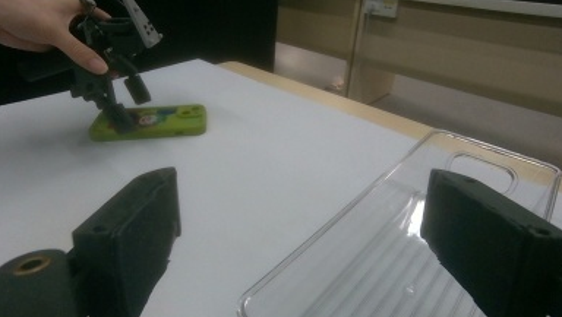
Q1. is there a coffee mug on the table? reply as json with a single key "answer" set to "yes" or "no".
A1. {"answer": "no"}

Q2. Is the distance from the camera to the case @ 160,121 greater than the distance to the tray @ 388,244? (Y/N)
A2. Y.

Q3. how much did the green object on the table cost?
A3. i can't tell its price from the photo.

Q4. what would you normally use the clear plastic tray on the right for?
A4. it's normally used for holding or carrying things.

